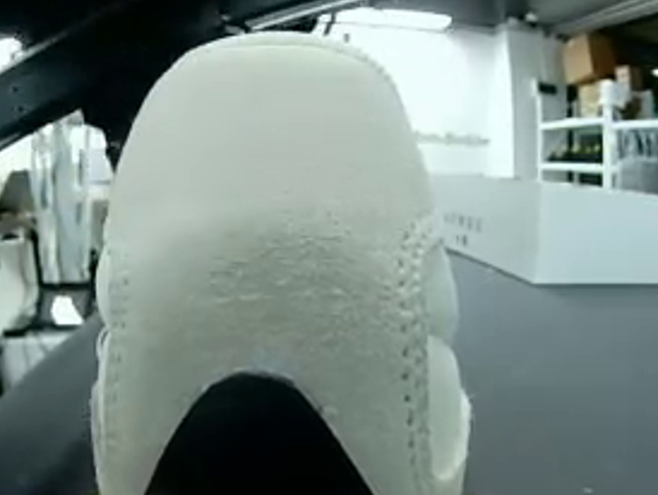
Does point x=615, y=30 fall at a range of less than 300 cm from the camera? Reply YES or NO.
NO
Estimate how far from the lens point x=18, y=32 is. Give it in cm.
11.0 cm
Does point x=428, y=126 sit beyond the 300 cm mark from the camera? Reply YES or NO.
YES
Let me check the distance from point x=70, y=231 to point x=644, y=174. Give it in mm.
3506 mm
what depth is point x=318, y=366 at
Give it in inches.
2.8 in
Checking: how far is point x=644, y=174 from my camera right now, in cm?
304.8 cm
